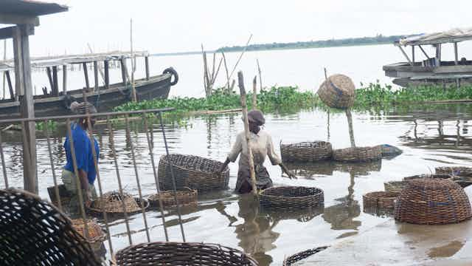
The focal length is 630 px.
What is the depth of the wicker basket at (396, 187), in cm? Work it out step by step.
Edges: (383, 185), (406, 183)
Actual size ≈ 29.9 cm
Size in pixels = √((406 - 383)² + (185 - 183)²) = 23 px
Distance from the camera = focal length × actual size / size in pixels = 630 × 29.9 / 23 = 819.0 cm
